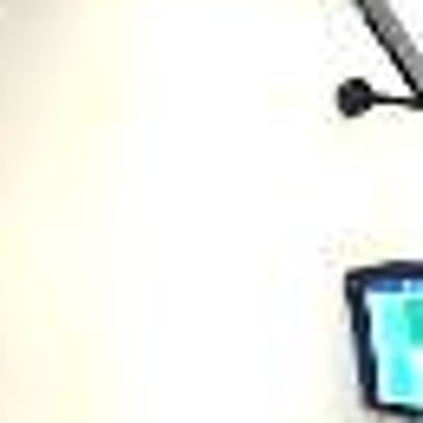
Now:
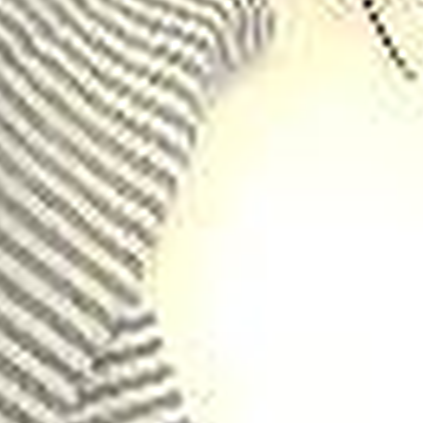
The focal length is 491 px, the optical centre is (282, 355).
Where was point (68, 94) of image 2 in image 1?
out of view
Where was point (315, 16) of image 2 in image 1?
out of view
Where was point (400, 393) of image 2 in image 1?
out of view
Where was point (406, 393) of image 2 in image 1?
out of view
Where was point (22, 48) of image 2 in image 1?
out of view
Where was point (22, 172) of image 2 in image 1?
out of view
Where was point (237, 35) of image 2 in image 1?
out of view
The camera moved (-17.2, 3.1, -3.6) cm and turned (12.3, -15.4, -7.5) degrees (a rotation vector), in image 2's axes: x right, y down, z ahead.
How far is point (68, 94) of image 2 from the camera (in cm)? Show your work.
Match in image 1: out of view, so can't triangulate
Depth ≈ 16.3 cm
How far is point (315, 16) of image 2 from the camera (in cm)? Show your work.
Match in image 1: out of view, so can't triangulate
Depth ≈ 25.6 cm
